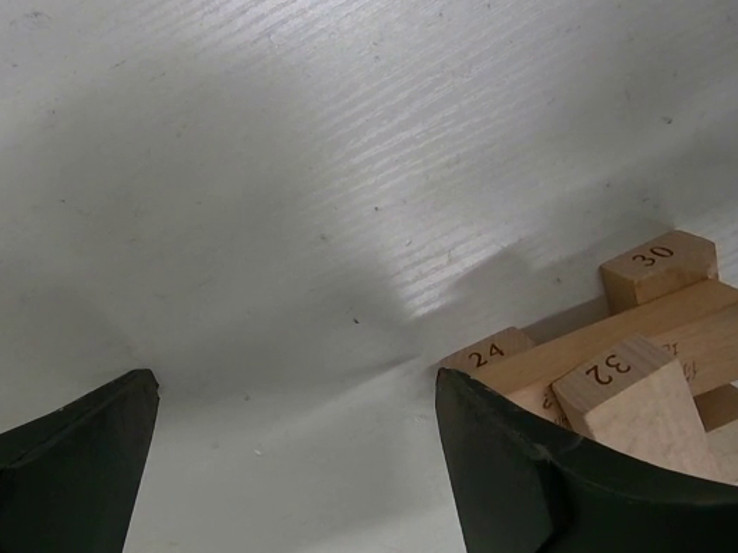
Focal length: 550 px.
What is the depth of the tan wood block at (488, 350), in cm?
15.2
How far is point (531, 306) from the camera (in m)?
0.16
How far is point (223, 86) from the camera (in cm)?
12.4
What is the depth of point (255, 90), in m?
0.12
